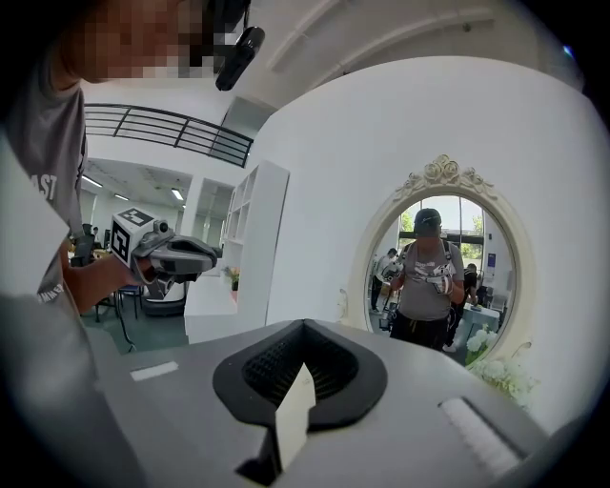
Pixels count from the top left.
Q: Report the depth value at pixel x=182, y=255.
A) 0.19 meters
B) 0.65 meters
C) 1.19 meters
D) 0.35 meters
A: A
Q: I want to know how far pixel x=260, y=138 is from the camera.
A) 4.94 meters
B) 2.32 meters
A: B
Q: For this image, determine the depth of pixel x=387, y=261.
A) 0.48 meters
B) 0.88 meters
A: A
